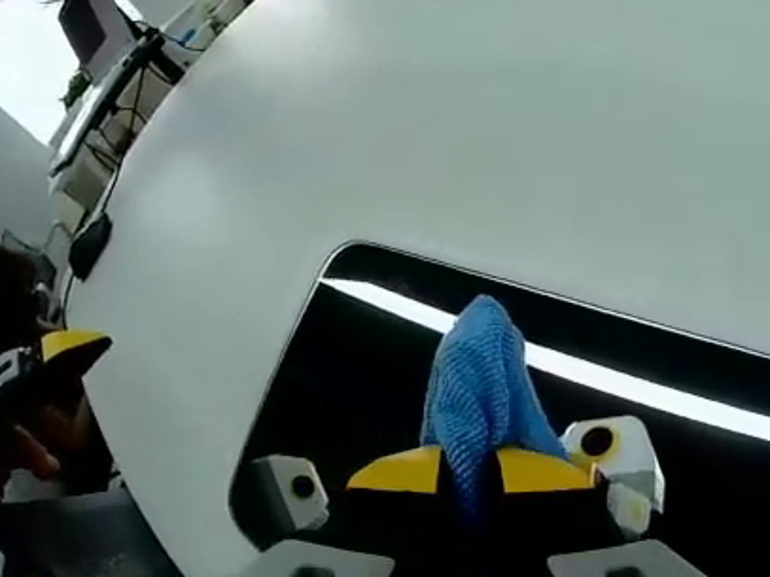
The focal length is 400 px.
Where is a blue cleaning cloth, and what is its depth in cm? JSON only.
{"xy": [483, 405], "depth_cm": 10.3}
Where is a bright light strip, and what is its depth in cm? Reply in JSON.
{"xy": [683, 405], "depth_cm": 11.0}
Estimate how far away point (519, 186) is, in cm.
17.7
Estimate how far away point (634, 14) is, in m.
0.207
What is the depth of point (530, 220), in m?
0.167
